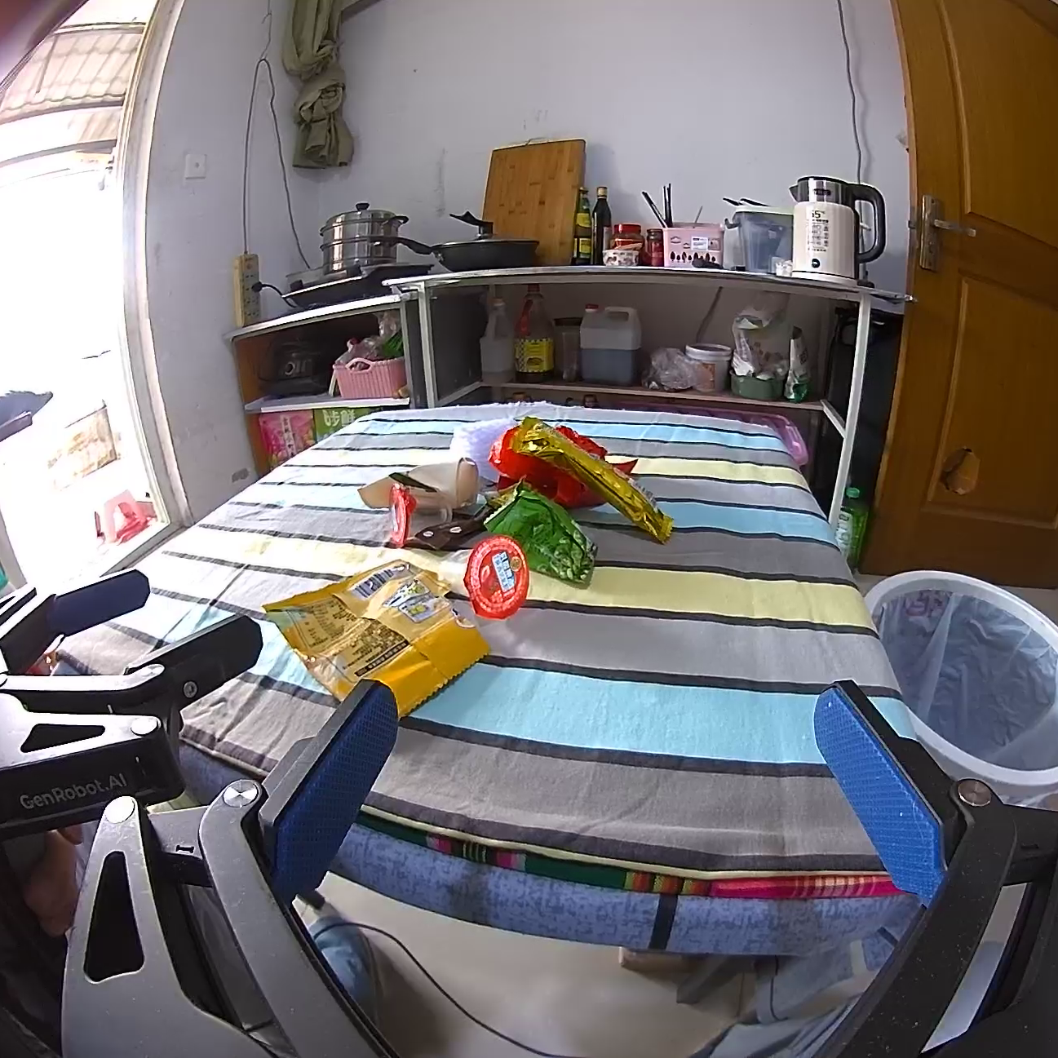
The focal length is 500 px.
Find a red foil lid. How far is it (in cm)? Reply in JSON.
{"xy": [507, 588], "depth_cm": 30.2}
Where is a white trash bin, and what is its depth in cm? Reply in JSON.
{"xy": [1002, 695], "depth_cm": 36.6}
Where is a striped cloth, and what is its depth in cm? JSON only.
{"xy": [635, 724], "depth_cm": 21.7}
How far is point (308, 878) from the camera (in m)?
0.061
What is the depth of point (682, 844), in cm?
15.9
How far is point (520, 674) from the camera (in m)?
0.245
